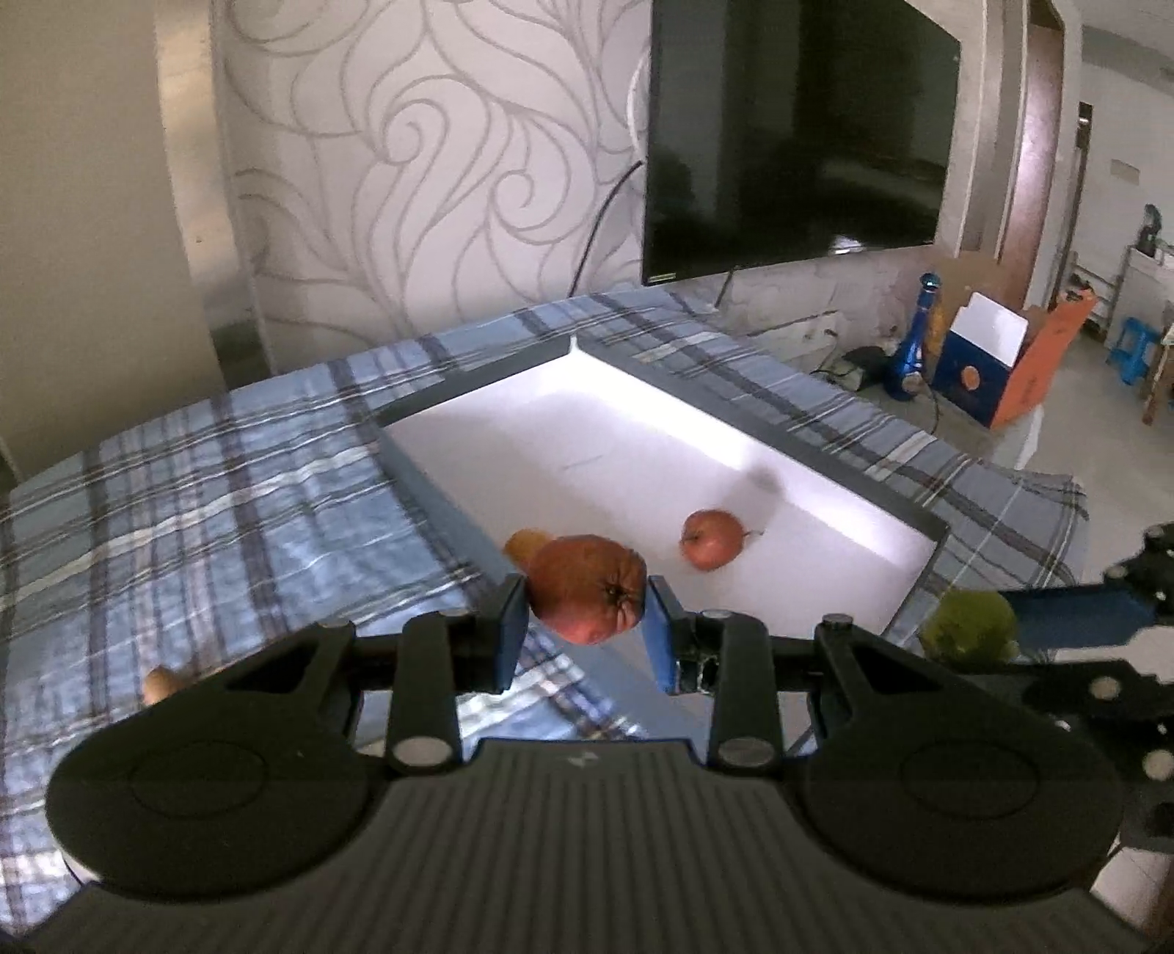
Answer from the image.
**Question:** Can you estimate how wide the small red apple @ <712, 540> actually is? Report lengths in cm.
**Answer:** 3.3 centimeters

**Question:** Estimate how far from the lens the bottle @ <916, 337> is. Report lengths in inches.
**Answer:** 42.3 inches

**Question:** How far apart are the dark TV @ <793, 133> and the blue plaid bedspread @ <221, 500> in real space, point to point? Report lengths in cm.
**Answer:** 82.9 centimeters

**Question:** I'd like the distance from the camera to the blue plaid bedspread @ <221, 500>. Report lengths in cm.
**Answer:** 32.2 centimeters

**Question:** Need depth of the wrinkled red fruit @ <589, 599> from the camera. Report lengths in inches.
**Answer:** 5.4 inches

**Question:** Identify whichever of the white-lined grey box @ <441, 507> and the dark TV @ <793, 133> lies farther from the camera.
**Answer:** the dark TV

